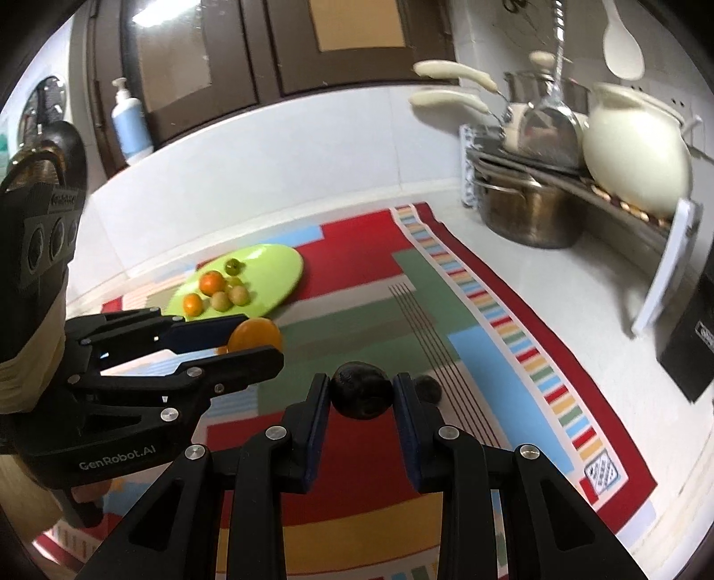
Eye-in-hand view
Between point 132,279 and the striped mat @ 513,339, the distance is 25.3 in.
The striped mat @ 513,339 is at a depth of 9.2 in.
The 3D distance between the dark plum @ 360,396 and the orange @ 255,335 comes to 2.8 in.
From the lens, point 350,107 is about 13.9 in away.
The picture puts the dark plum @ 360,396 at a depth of 4.2 in.
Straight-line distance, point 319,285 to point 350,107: 11.5 in.
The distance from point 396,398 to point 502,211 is 14.6 in.
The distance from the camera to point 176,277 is 16.7 in.
